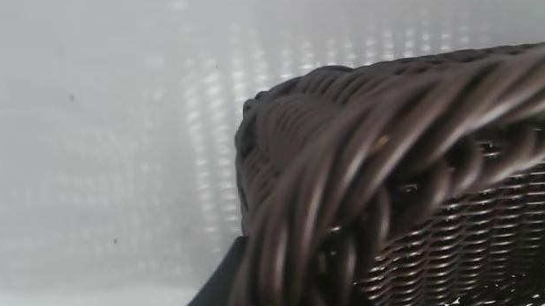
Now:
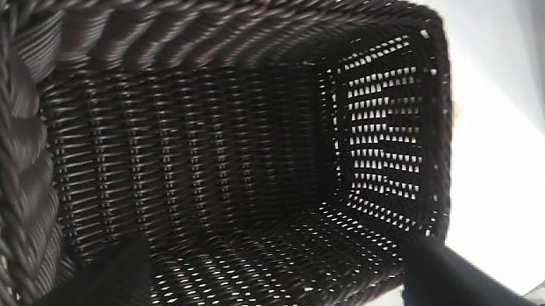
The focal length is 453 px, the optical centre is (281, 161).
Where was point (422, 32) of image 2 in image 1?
out of view
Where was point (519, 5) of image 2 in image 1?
out of view
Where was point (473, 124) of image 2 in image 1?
out of view
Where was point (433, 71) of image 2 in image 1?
out of view
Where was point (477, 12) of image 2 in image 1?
out of view
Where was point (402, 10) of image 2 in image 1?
out of view
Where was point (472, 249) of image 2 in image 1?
out of view
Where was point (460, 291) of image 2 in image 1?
on the gripper
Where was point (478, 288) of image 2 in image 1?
on the gripper
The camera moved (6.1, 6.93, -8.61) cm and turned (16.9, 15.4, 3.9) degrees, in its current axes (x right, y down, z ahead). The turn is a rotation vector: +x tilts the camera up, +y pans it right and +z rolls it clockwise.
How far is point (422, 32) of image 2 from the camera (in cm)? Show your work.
Same point in image 1: out of view, so can't triangulate
Depth: about 30.4 cm
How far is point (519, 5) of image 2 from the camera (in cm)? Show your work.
Same point in image 1: out of view, so can't triangulate
Depth: about 54.3 cm
